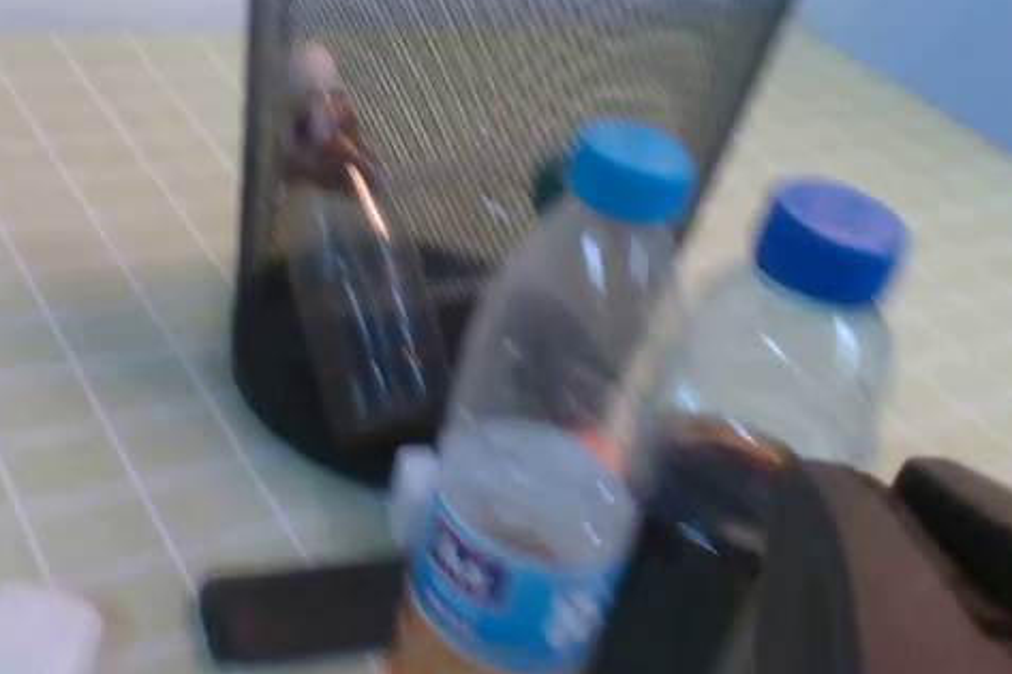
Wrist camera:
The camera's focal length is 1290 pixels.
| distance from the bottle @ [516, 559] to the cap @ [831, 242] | 126mm |
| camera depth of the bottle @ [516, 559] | 378mm |
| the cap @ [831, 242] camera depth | 348mm |
